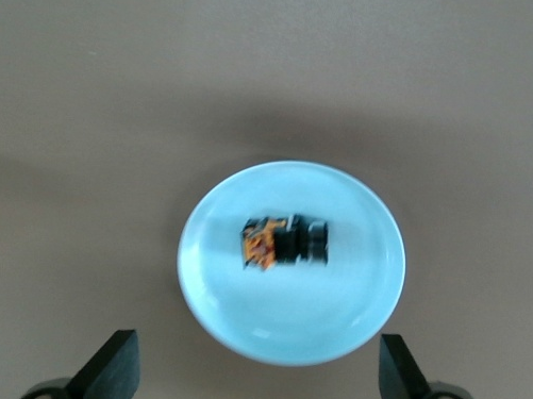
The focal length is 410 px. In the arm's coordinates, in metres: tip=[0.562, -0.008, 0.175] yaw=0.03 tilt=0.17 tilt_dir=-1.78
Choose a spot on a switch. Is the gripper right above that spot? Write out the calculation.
Switch: pixel (284, 242)
Spot straight below the gripper: (283, 206)
Offset right in the picture ≈ 0.001 m
Offset up in the picture ≈ -0.021 m
Picture right, in the arm's axes = (cos(yaw), sin(yaw)) = (cos(0.03), sin(0.03)) = (1.000, 0.030)
Picture up, in the arm's axes = (-sin(yaw), cos(yaw)) = (-0.030, 1.000)
Move = offset right * picture right + offset up * picture up = 0.001 * (1.000, 0.030) + (-0.021) * (-0.030, 1.000) = (0.002, -0.021) m
Target = tip + move = (0.562, -0.008) + (0.002, -0.021) = (0.564, -0.029) m
Distance to move = sqrt(0.002^2 + (-0.021)^2) = 0.021 m
Lined up (within 0.02 m)? 0.021 >= 0.02, so no
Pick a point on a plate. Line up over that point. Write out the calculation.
Plate: pixel (298, 326)
Spot straight below the gripper: (283, 206)
Offset right in the picture ≈ 0.012 m
Offset up in the picture ≈ -0.111 m
Picture right, in the arm's axes = (cos(yaw), sin(yaw)) = (cos(0.03), sin(0.03)) = (1.000, 0.030)
Picture up, in the arm's axes = (-sin(yaw), cos(yaw)) = (-0.030, 1.000)
Move = offset right * picture right + offset up * picture up = 0.012 * (1.000, 0.030) + (-0.111) * (-0.030, 1.000) = (0.015, -0.111) m
Target = tip + move = (0.562, -0.008) + (0.015, -0.111) = (0.577, -0.119) m
Distance to move = sqrt(0.015^2 + (-0.111)^2) = 0.112 m
Lined up before moving (within 0.02 m)? 0.112 >= 0.02, so no
